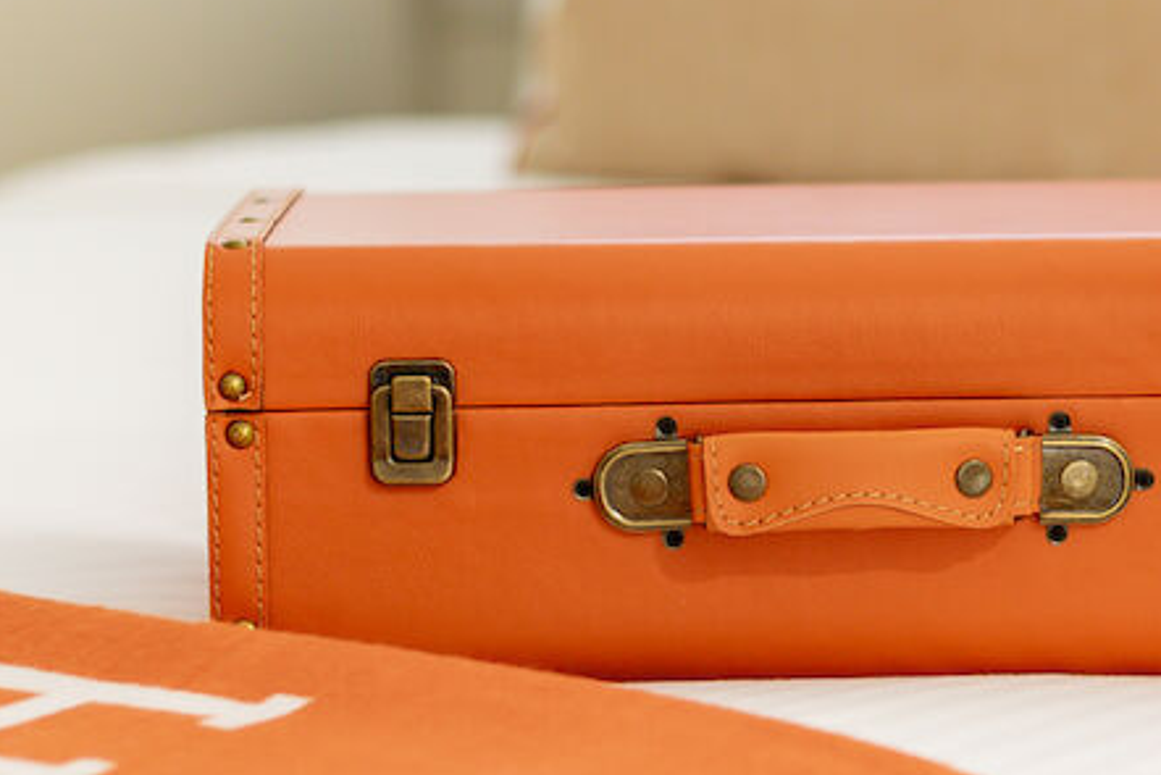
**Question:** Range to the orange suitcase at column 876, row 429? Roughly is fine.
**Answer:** Around 1.6 m.

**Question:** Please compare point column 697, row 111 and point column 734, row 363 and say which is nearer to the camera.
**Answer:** Point column 734, row 363 is nearer.

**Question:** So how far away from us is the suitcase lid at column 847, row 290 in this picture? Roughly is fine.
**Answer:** The depth is 1.6 m.

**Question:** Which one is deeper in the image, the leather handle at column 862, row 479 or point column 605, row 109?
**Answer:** Looks like point column 605, row 109.

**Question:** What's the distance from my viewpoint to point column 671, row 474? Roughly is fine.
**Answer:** 1.6 m or so.

